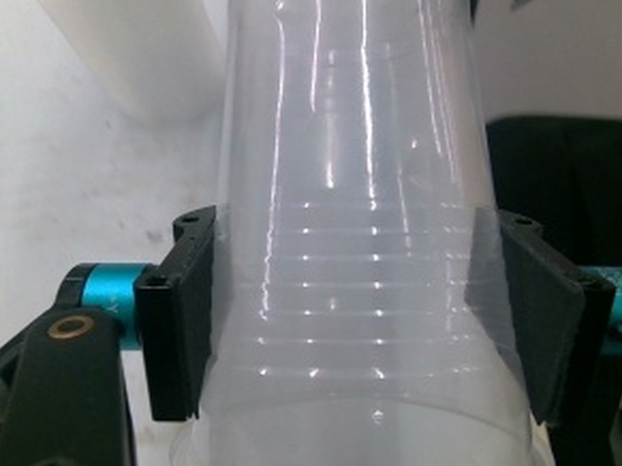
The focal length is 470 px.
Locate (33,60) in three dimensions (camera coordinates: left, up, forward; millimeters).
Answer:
(183, 113, 303)

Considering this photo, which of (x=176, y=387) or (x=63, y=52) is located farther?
(x=63, y=52)

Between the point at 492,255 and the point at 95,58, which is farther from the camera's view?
the point at 95,58

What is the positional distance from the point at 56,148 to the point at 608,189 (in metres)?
0.377

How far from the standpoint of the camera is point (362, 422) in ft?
0.221

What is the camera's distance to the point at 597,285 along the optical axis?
0.065 m

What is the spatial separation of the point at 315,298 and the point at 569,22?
110.5 centimetres

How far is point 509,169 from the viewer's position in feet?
1.203

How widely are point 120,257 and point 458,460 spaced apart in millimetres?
212

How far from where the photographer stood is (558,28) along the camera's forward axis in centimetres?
93.6

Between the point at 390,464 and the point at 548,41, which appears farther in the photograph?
the point at 548,41

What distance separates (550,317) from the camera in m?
0.071

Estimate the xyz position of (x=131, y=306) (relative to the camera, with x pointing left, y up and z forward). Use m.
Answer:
(0.029, -0.012, 0.074)

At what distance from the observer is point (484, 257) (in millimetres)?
80

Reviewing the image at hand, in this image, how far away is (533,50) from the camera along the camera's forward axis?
91.8 centimetres

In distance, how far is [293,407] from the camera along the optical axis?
69 mm

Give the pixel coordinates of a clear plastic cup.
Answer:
[360, 246]

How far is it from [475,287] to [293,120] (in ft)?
0.143
